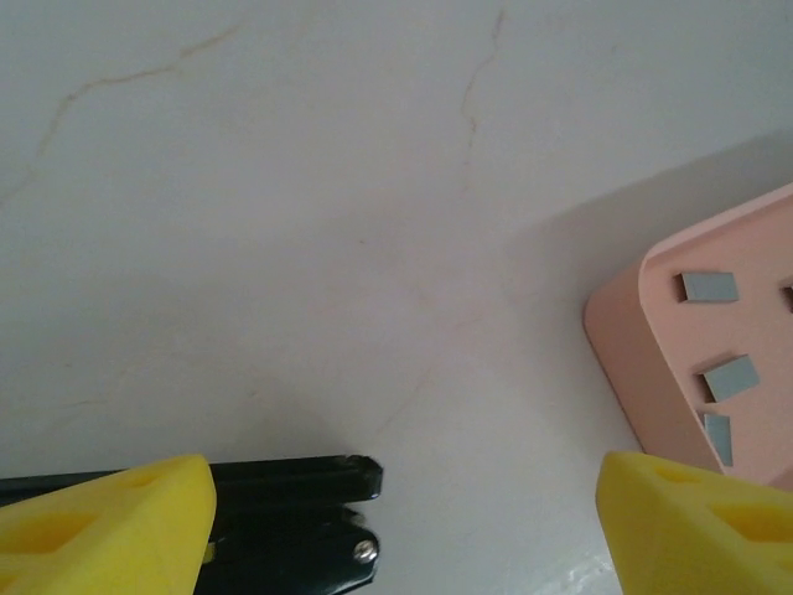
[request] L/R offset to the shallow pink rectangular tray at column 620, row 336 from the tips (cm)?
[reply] right 7.9 centimeters
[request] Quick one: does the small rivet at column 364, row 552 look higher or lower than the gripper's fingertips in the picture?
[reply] lower
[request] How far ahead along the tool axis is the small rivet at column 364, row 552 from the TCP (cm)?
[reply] 2.3 centimeters
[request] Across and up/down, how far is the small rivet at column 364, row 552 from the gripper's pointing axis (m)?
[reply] left 0.011 meters and down 0.053 meters
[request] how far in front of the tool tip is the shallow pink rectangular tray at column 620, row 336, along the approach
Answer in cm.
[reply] 8.4 centimeters
